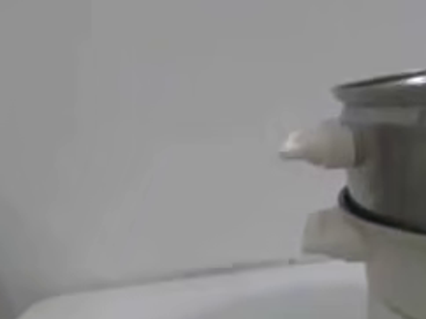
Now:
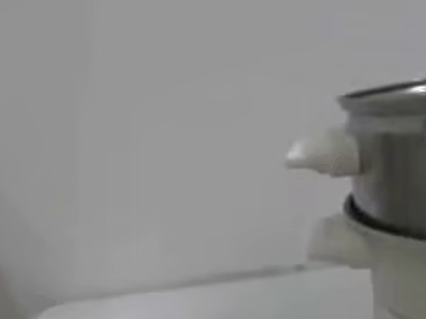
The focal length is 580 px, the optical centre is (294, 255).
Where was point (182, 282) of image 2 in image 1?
[174, 275]
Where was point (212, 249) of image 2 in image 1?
[205, 242]
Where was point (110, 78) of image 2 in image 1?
[101, 68]
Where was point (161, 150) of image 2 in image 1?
[153, 141]
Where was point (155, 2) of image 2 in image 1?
out of view
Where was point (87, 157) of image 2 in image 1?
[78, 148]
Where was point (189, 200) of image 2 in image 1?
[182, 192]
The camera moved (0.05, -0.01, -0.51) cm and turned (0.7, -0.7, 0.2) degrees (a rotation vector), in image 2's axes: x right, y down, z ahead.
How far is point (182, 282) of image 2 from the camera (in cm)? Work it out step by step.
Match in image 1: (174, 275)
Lens distortion: small
Corrected for the turn = (174, 275) rotated by (-0.7, 0.7, -0.2) degrees = (181, 282)
Parallax in x = 181 - 182 = -1 px, too small to triangulate
Estimated depth: about 75.4 cm
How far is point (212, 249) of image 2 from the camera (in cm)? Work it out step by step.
Match in image 1: (205, 242)
Lens distortion: small
Corrected for the turn = (205, 242) rotated by (-0.7, 0.7, -0.2) degrees = (212, 249)
Parallax in x = 212 - 212 = 0 px, too small to triangulate
Estimated depth: about 74.1 cm
